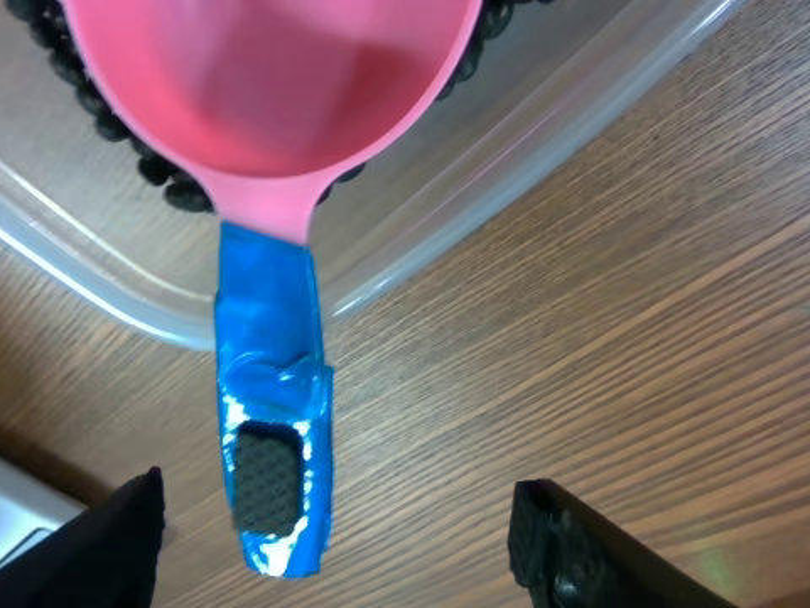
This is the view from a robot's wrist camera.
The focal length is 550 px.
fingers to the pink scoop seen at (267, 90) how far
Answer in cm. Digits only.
7.8
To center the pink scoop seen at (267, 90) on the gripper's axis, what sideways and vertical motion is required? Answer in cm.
left: 1.5 and up: 6.5
